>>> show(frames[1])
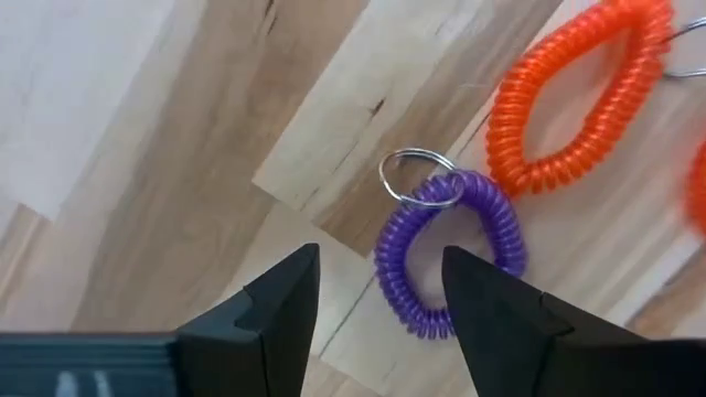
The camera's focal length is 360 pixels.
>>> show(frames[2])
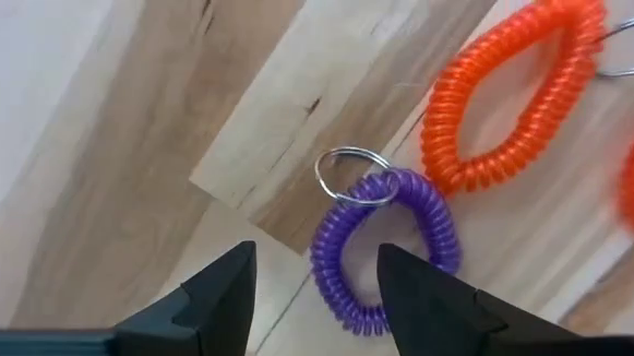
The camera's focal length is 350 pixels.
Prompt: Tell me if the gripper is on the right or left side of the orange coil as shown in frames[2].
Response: left

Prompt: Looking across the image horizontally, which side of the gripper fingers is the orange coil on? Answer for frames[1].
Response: right

